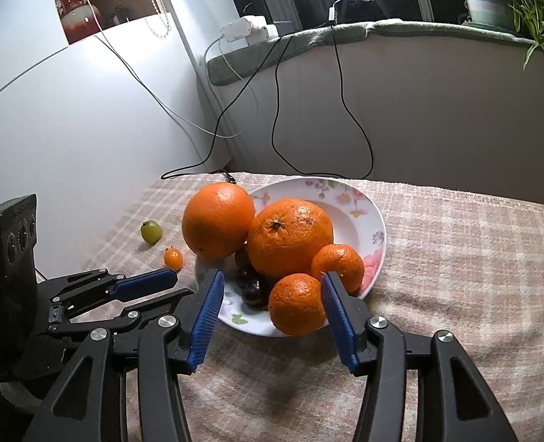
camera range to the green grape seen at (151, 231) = 322 millimeters
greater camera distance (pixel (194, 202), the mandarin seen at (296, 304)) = pixel (194, 202)
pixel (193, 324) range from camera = 77 millimeters
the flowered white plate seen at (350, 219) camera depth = 222 millimeters
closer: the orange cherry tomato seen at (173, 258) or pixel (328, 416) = pixel (328, 416)
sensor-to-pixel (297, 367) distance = 156 millimeters
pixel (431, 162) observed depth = 463 millimeters
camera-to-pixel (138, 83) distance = 429 millimeters
